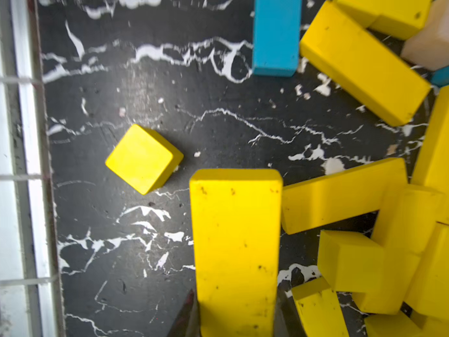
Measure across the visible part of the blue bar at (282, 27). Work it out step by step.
Real span ~ 2.9 cm
Edges: (254, 26), (299, 28)
Span in the image = sqrt((299 - 254)**2 + (28 - 26)**2) = 45 px
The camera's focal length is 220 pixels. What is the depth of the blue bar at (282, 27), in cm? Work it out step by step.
Distance from the camera = focal length * real span / span in the image = 220 * 2.9 / 45 = 14.2 cm
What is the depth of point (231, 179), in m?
0.071
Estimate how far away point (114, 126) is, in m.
0.156
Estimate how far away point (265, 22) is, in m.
0.137
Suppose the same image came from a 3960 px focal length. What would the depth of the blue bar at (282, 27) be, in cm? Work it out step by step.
Distance from the camera = focal length * real span / span in the image = 3960 * 2.9 / 45 = 255.2 cm
